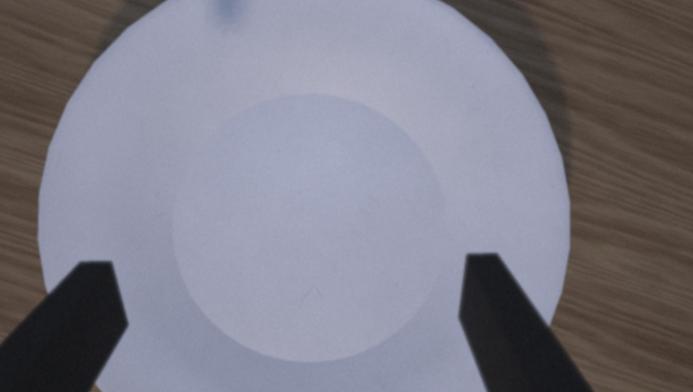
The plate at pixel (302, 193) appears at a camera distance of 181 mm.
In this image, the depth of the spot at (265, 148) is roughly 178 mm.
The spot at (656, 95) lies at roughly 185 mm from the camera.
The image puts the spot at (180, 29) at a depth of 157 mm.
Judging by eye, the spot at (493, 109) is 167 mm from the camera.
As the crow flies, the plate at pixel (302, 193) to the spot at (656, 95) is 150 mm.
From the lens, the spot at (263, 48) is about 165 mm away.
